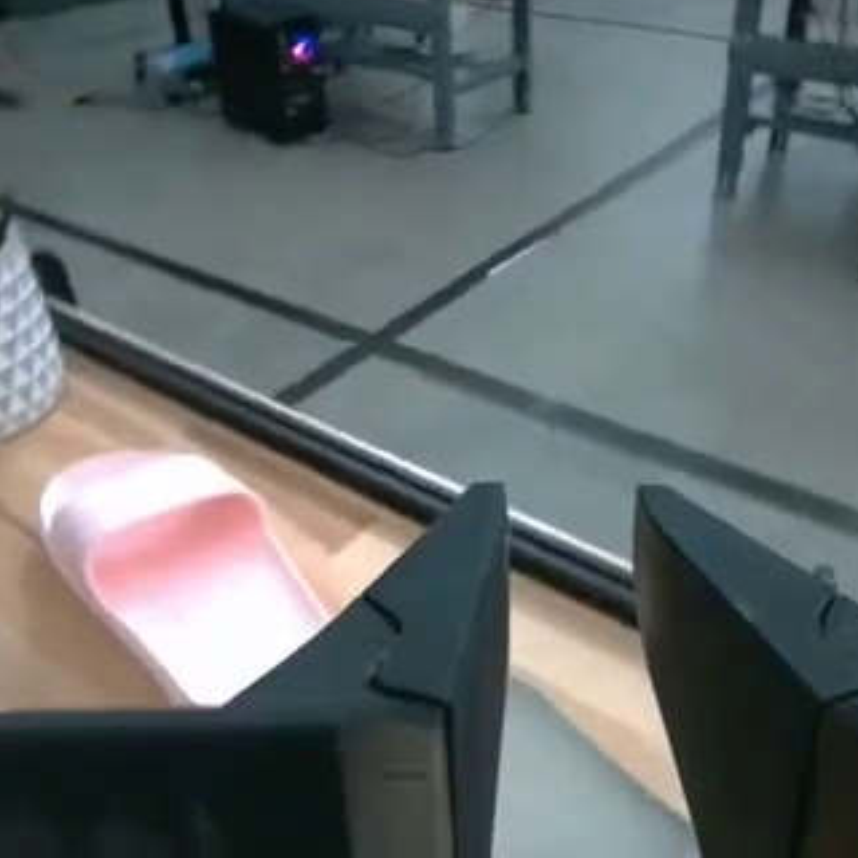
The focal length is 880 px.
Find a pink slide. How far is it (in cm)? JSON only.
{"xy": [164, 550], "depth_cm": 45.0}
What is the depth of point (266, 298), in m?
2.560
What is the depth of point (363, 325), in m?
2.419
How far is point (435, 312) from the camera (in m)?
2.473
